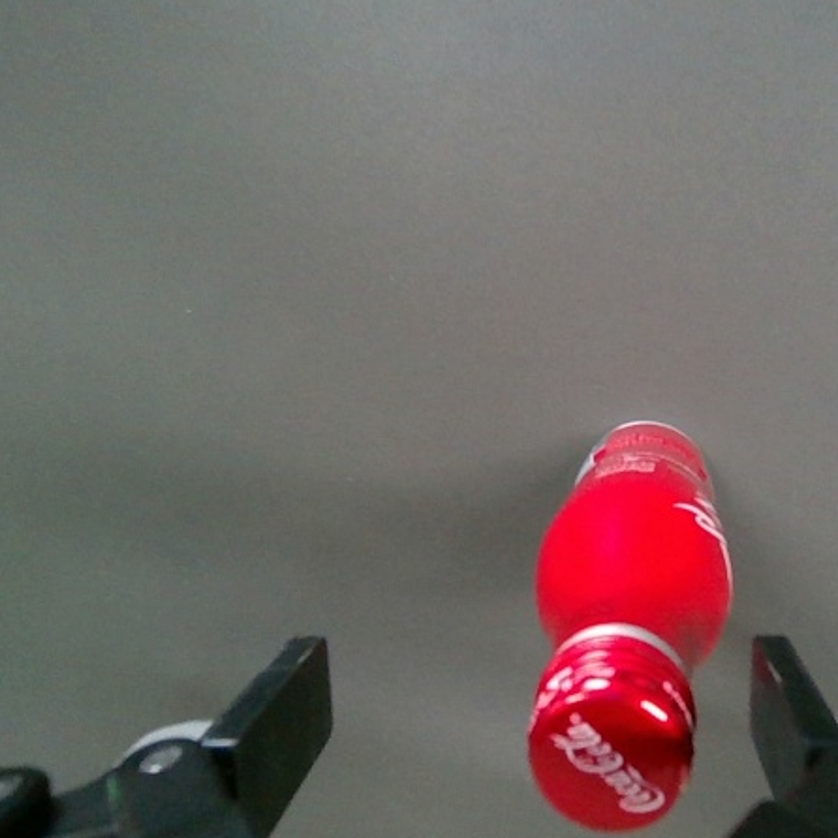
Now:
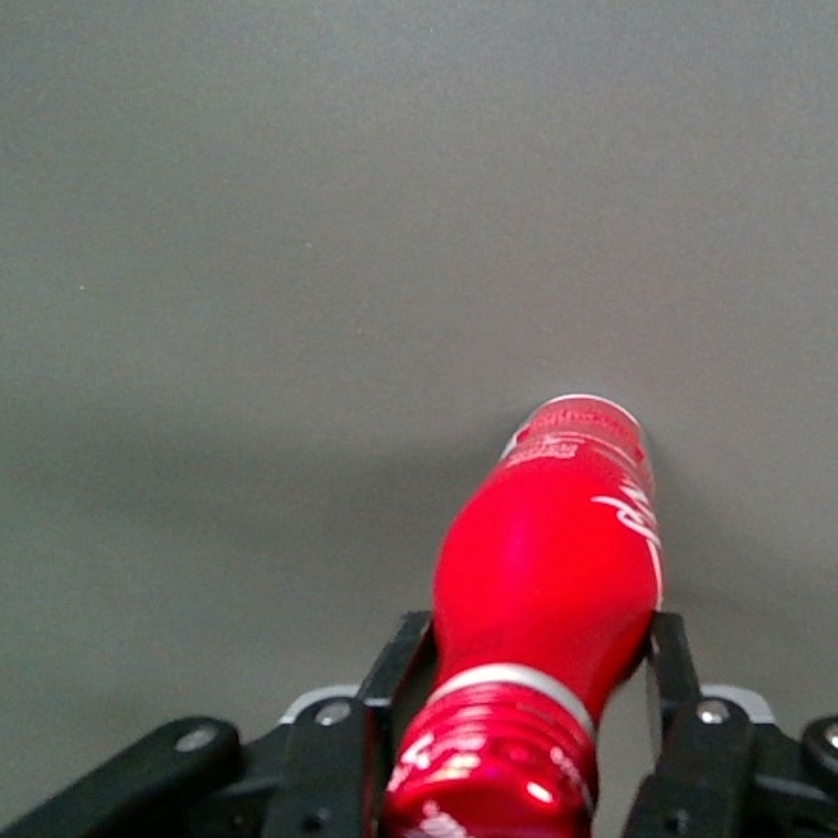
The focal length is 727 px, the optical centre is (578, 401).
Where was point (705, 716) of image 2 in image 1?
on the gripper
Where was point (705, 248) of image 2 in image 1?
[758, 294]
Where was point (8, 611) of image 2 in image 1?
[109, 601]
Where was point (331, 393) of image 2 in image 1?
[414, 413]
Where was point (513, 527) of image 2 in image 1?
[609, 527]
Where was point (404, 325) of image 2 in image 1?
[483, 354]
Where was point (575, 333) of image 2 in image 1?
[637, 366]
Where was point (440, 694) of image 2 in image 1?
[565, 652]
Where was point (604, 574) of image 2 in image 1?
[686, 568]
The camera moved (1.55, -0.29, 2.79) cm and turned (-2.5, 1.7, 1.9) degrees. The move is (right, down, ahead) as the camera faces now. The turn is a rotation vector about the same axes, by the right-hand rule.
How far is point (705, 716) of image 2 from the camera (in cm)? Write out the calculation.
Match in image 1: it moves with the camera, so can't triangulate
Depth ≈ 10.5 cm
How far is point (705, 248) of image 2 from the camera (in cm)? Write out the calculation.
Match in image 1: (758, 294)
Lens distortion: small
Without the rotation = (758, 294) rotated by (2.5, -1.7, -1.9) degrees = (732, 257)
Disparity in x = 732 − 705 = 27 px
Pixels from centre = 732 − 578 = 154 px
Depth = (focal length × move right − pixels from centre × move ahead) / disparity = (727 × 1.55 − 154 × 2.79) / 27 = (1126.85 − 429.66) / 27 = 697.19 / 27 = 25.8 cm
